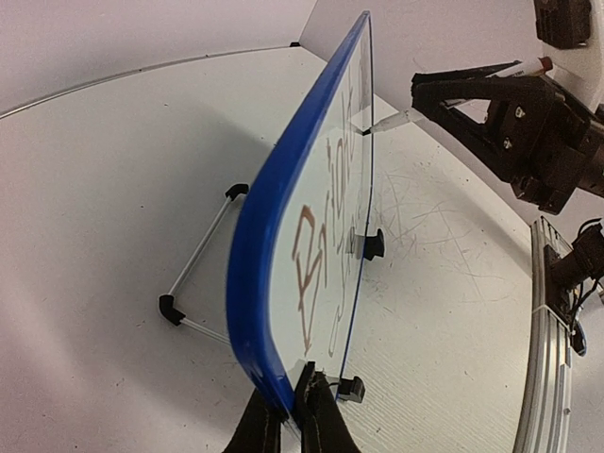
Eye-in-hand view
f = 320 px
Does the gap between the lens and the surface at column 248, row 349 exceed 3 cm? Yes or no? Yes
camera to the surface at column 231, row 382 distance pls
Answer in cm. 21.2
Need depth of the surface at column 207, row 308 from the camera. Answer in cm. 24.3
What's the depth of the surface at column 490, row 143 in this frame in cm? 16.4
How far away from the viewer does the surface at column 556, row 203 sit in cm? 14.3
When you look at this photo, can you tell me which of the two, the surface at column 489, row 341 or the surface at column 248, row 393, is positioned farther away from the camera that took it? surface at column 489, row 341
